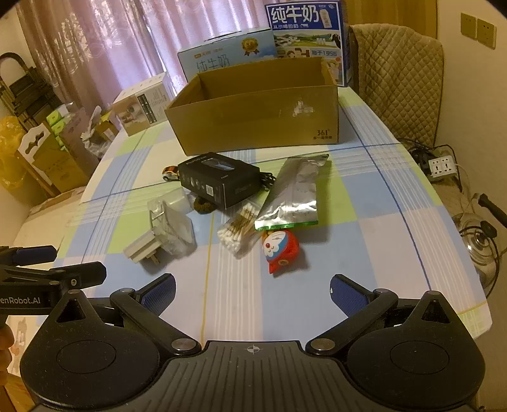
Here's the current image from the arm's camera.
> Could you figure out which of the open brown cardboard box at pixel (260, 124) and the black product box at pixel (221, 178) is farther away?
The open brown cardboard box.
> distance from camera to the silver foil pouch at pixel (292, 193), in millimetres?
About 301 millimetres.
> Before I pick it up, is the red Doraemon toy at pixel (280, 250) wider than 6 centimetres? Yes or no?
No.
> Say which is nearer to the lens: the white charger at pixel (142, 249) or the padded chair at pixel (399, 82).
The white charger.
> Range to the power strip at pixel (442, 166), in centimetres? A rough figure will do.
About 64 centimetres.
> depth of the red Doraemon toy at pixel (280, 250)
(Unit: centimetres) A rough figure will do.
About 27 centimetres.
